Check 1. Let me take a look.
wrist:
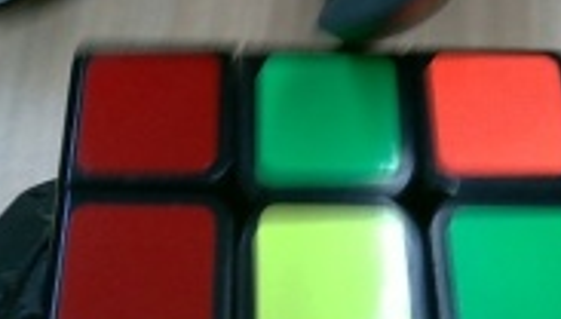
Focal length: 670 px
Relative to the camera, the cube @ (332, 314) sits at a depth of 56 mm.
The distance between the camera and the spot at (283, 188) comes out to 62 mm.
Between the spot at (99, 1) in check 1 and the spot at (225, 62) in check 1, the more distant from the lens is the spot at (99, 1) in check 1.
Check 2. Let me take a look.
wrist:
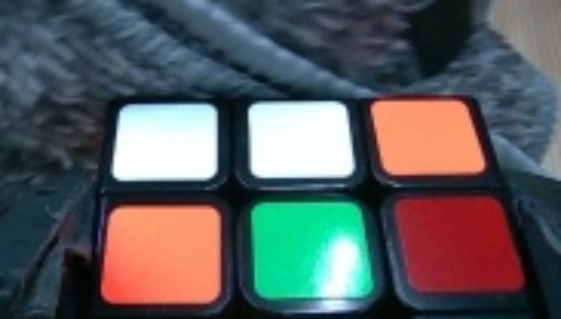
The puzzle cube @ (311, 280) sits 83 mm from the camera.
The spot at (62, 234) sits 80 mm from the camera.
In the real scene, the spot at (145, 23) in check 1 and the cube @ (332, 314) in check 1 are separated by 111 mm, point to point.
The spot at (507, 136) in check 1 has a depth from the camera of 65 mm.
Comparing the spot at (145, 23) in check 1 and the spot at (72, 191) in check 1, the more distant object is the spot at (145, 23) in check 1.
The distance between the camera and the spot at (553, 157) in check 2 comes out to 246 mm.
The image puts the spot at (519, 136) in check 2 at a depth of 138 mm.
